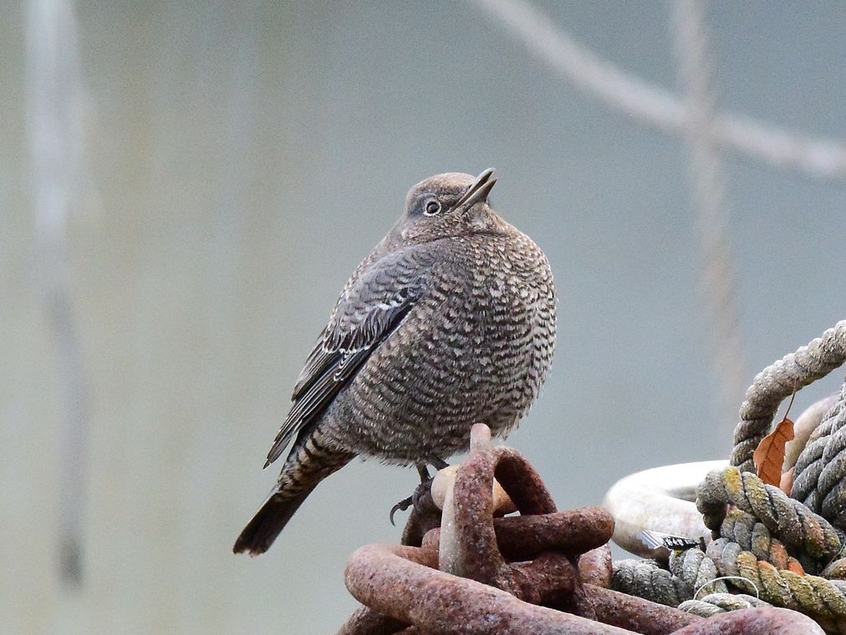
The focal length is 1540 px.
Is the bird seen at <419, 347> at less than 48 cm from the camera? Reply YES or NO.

NO

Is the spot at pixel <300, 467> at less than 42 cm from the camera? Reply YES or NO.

NO

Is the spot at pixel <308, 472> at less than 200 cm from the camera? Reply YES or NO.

YES

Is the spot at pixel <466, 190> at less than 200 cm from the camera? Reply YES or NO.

YES

